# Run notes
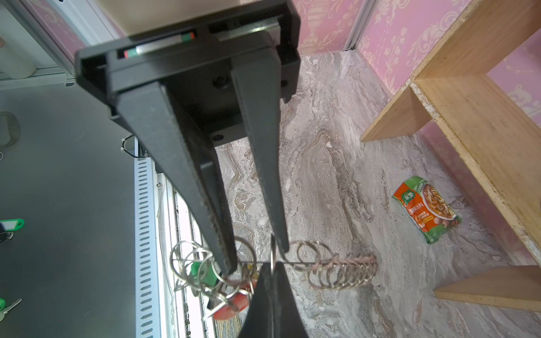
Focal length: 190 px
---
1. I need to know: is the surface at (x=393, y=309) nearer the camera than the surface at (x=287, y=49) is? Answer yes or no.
No
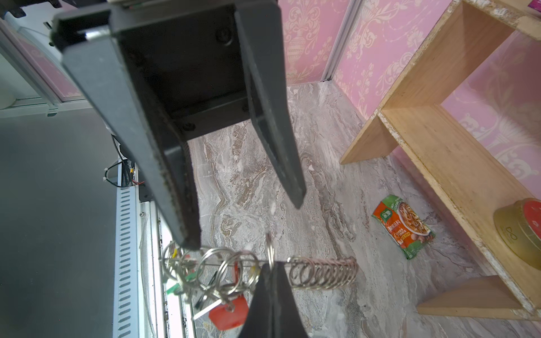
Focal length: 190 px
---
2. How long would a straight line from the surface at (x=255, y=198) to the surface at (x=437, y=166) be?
Approx. 40.5 cm
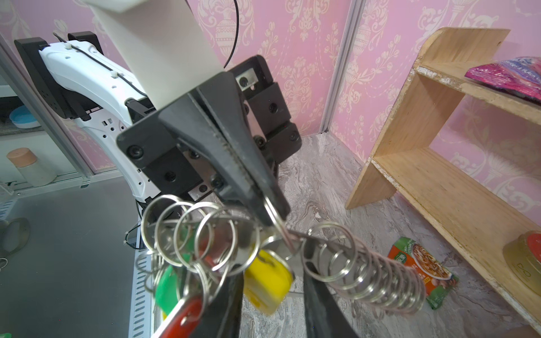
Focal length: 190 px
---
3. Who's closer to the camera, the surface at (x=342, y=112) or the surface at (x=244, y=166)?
The surface at (x=244, y=166)
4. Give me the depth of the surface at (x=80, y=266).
Approx. 46.7 cm
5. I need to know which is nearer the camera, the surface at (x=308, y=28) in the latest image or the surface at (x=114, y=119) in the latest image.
The surface at (x=114, y=119) in the latest image
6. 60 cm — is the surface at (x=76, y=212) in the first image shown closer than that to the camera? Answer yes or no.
Yes
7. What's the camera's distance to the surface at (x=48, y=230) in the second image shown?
Approx. 40.2 cm
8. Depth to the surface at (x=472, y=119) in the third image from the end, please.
Approx. 35.8 cm
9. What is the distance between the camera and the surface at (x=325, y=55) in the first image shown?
Approx. 75.9 cm
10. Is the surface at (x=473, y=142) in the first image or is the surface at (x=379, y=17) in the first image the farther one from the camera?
The surface at (x=379, y=17) in the first image
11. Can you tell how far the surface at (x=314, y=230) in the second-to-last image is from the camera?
Approx. 49.2 cm
